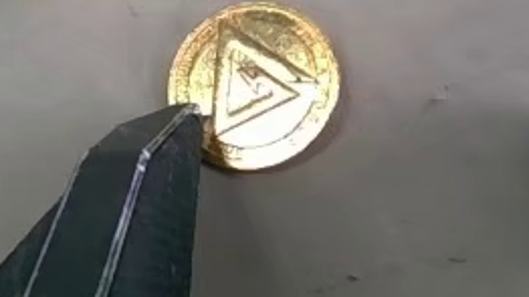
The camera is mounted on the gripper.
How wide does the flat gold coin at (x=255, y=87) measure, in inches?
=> approximately 0.8 inches
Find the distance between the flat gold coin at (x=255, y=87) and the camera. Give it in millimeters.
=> approximately 106 millimeters
